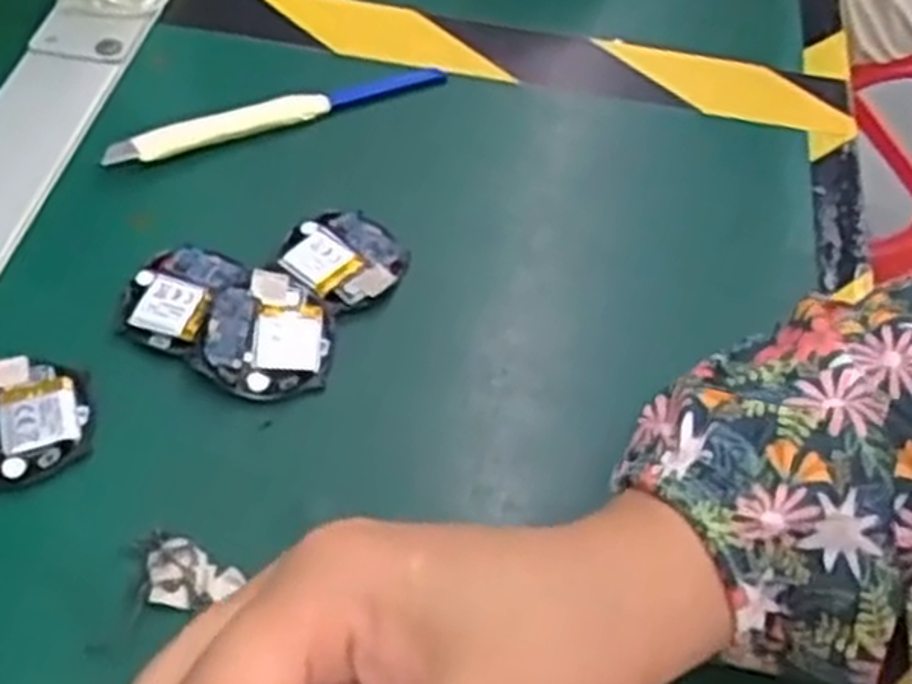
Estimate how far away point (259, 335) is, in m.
0.366
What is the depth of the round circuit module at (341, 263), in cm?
39.9
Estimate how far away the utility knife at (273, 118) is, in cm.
44.7
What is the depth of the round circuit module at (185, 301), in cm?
38.1
